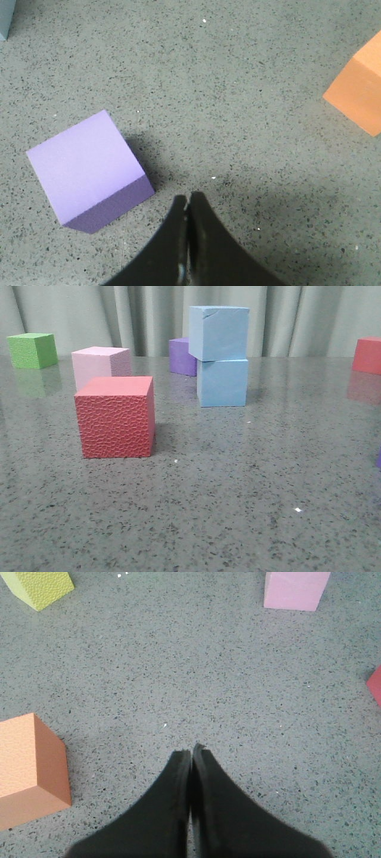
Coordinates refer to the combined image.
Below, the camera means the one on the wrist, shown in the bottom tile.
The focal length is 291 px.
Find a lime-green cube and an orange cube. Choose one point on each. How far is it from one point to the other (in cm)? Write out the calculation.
Lime-green cube: at (36, 587), depth ≈ 36.2 cm
Orange cube: at (31, 763), depth ≈ 20.4 cm
Gap in the image plane ≈ 20.0 cm
Depth gap = 36.2 − 20.4 = 15.8 cm
Distance = √(gap in the image plane² + depth gap²) = √(20.0² + 15.8²) = 25.5 cm
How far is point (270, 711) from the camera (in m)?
0.287
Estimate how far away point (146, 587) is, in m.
0.400
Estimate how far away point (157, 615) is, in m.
0.368
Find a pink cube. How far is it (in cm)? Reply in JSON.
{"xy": [296, 589], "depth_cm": 33.8}
